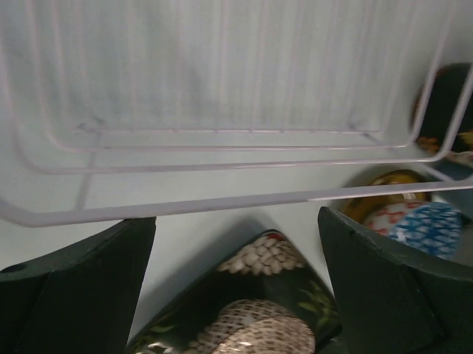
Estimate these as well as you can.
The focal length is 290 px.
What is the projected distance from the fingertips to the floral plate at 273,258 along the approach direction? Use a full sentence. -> Only counting the approach direction, the floral plate at 273,258 is forward of the fingertip plane by 0.041 meters.
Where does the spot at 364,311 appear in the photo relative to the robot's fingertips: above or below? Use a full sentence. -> In the photo, the spot at 364,311 is below the robot's fingertips.
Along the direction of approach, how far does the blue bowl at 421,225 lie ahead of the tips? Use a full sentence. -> To be level with the blue bowl at 421,225, the gripper must still advance 0.059 meters.
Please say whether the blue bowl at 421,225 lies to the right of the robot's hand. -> Yes
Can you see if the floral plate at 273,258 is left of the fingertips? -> No
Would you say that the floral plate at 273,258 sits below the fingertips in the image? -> Yes.
